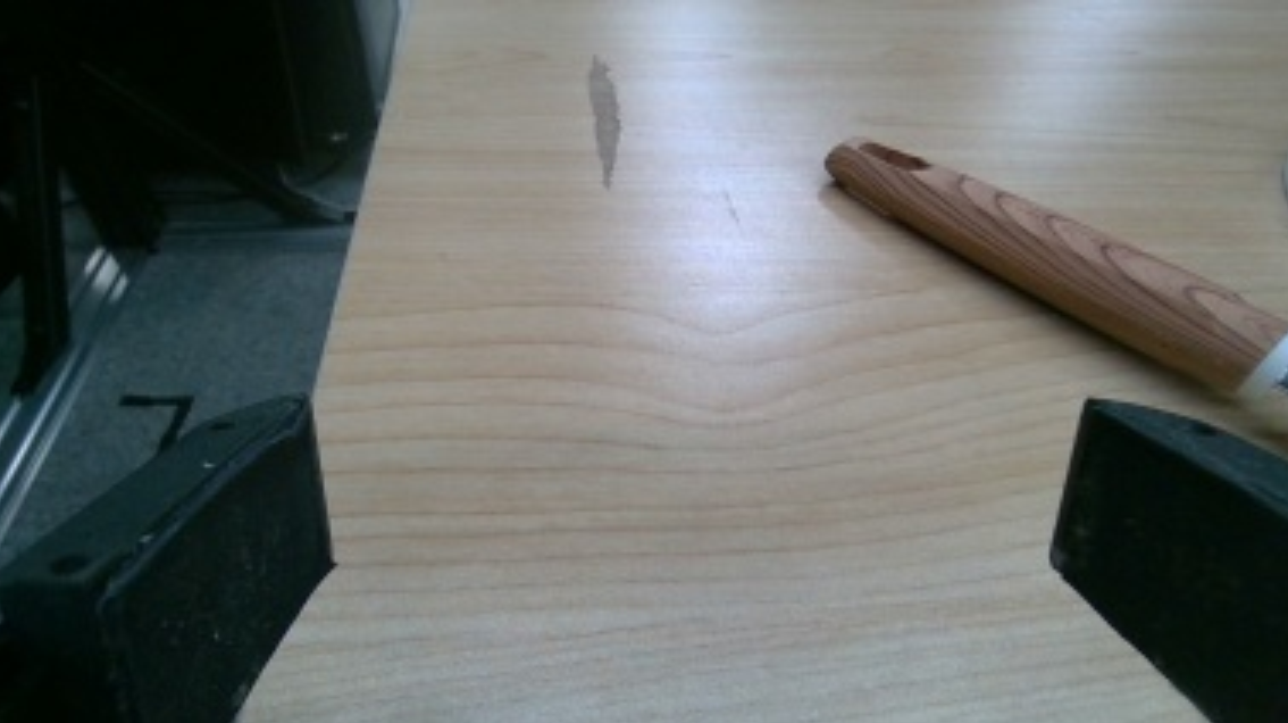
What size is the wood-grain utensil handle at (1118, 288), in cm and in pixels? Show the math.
Physical size: about 12.0 cm
Opposite edges: (837, 147), (1282, 370)
Apparent size = sqrt((1282 - 837)^2 + (370 - 147)^2) = 498 px
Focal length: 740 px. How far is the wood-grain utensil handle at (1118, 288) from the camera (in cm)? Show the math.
Depth = focal length * physical size / apparent size = 740 * 12.0 / 498 = 17.8 cm
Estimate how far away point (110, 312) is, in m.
1.15
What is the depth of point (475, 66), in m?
0.27
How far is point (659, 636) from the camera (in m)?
0.13
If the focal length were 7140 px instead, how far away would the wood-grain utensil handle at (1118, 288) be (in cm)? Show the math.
Depth = focal length * physical size / apparent size = 7140 * 12.0 / 498 = 172.0 cm
